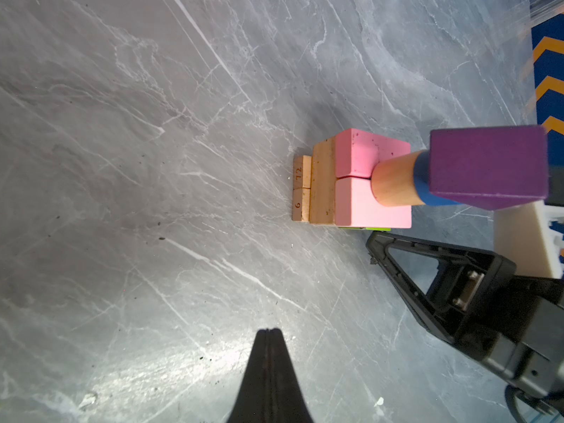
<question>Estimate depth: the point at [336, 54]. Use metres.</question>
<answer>Maybe 0.231 metres.</answer>
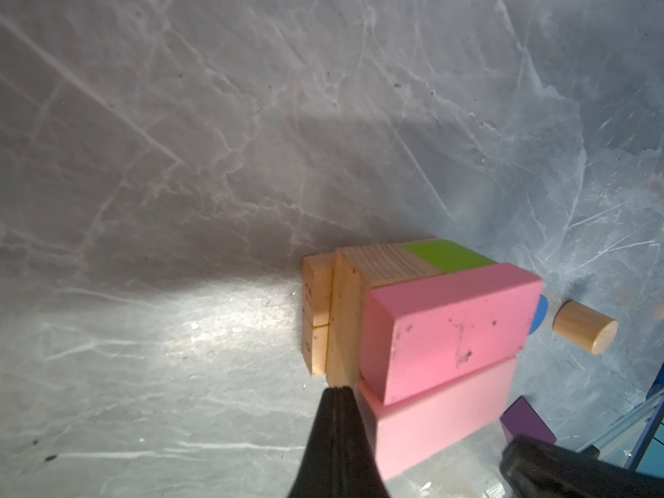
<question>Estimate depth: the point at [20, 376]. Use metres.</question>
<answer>Maybe 0.096 metres.</answer>
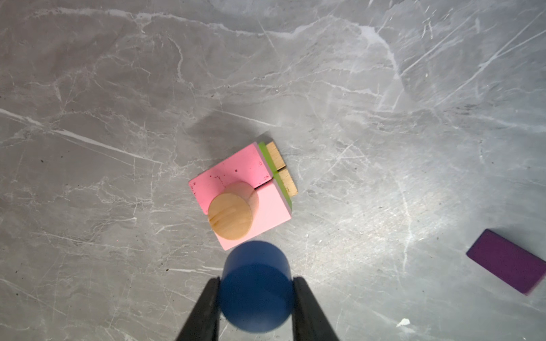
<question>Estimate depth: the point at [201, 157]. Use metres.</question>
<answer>Maybe 0.230 metres.</answer>
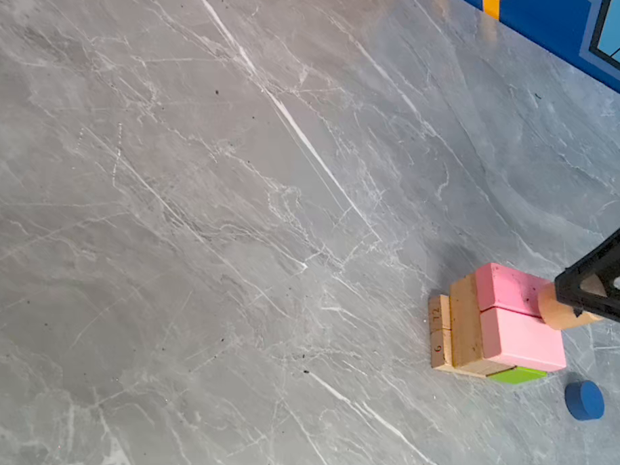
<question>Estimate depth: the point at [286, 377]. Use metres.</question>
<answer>Maybe 0.265 metres.</answer>
